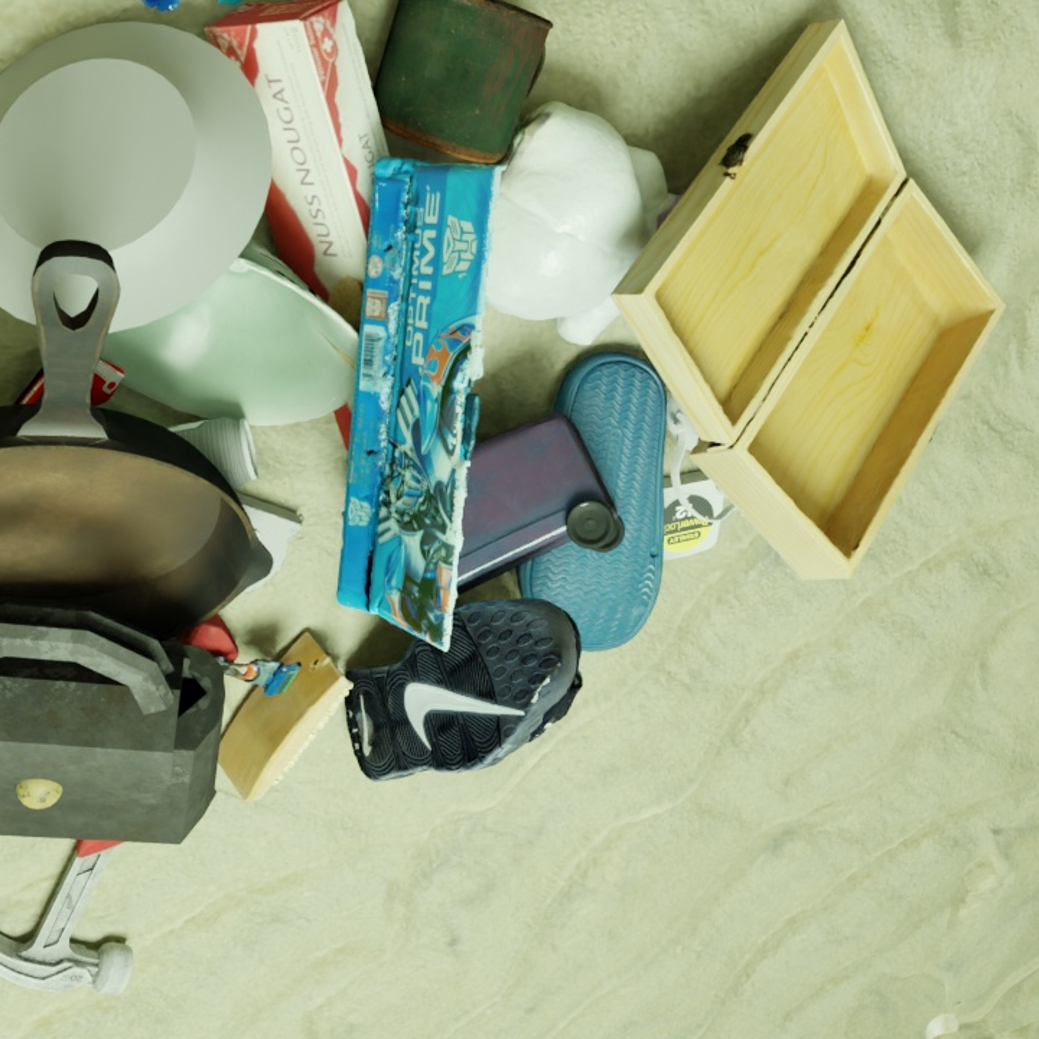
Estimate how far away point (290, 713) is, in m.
0.905
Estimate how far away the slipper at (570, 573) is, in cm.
92.2
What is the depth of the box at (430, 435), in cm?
70.8
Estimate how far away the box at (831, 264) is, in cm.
83.5
